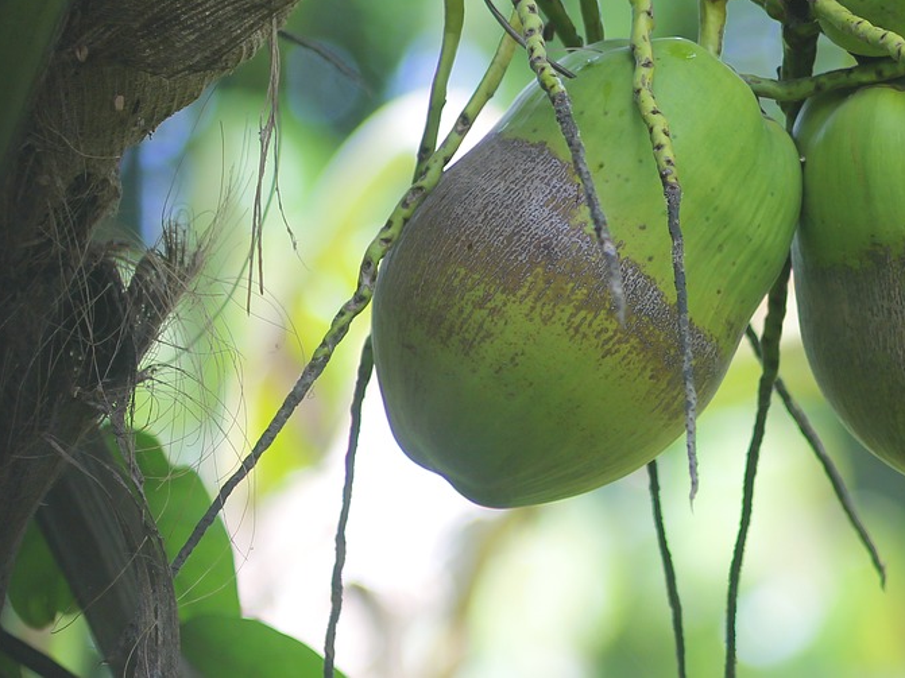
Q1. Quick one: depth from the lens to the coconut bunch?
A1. 39.6 inches

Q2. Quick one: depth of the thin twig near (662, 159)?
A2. 35.1 inches

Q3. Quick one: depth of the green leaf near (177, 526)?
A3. 48.2 inches

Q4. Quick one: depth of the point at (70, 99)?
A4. 37.9 inches

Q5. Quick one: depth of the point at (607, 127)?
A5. 38.1 inches

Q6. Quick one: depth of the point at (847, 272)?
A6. 40.1 inches

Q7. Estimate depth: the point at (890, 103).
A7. 39.7 inches

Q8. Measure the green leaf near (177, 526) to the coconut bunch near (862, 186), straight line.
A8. 18.2 inches

